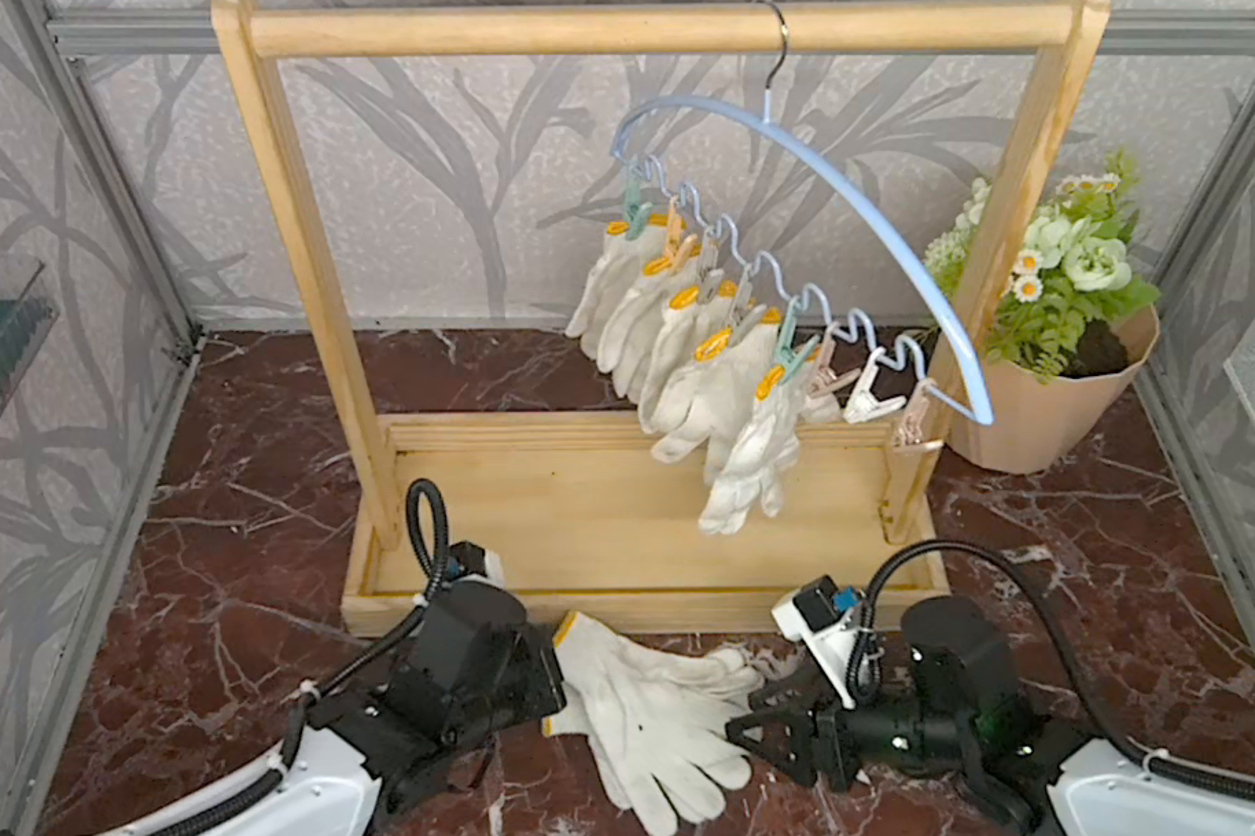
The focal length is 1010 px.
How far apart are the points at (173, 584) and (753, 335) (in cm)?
63.4
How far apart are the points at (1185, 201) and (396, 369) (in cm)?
92.6
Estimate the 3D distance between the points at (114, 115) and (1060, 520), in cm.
106.5
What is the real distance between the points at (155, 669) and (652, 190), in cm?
70.2
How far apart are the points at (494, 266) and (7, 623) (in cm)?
62.3
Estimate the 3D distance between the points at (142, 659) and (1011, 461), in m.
0.898
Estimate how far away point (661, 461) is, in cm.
94.5
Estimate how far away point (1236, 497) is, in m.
1.116
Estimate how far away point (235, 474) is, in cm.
109.7
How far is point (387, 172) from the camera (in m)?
1.107
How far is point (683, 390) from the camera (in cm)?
88.9
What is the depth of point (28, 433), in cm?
97.2
